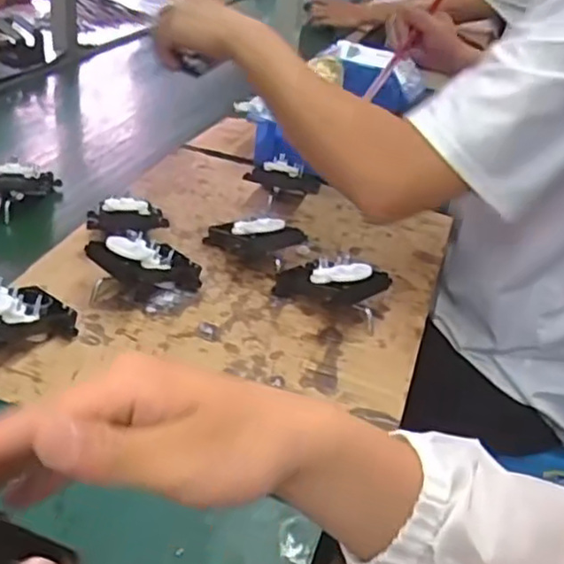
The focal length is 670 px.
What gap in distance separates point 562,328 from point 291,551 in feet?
1.66

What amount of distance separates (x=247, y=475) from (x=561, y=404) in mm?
655

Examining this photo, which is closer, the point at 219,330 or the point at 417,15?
the point at 219,330

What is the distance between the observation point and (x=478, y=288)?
0.82 m

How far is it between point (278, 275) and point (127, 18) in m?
1.25

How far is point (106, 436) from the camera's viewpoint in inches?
10.32

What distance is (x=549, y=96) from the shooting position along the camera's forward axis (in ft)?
1.93

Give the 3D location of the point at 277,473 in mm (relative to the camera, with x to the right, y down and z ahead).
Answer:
(-2, 82, 288)

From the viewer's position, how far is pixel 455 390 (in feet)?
2.89

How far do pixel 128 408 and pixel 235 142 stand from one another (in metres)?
0.78

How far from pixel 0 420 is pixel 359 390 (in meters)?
0.35

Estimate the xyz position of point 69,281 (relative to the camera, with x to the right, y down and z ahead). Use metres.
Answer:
(-0.210, -0.001, 0.652)

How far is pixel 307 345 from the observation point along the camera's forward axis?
0.61 m

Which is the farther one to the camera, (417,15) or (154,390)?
(417,15)

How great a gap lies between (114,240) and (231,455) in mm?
390

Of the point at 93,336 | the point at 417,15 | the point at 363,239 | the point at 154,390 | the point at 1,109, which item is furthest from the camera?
the point at 1,109

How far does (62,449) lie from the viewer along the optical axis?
25.1cm

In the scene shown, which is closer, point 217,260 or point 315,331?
point 315,331

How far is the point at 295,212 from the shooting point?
2.700 ft

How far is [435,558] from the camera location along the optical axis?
339 millimetres

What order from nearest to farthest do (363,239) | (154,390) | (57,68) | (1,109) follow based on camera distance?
(154,390) → (363,239) → (1,109) → (57,68)

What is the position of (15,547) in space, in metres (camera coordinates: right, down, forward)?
(-0.101, 0.101, 0.251)

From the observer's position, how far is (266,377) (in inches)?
22.42
